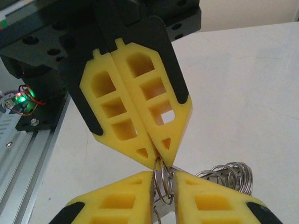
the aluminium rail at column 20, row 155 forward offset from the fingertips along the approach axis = 17.5 cm.
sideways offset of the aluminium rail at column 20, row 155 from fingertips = Left by 22.6 cm.
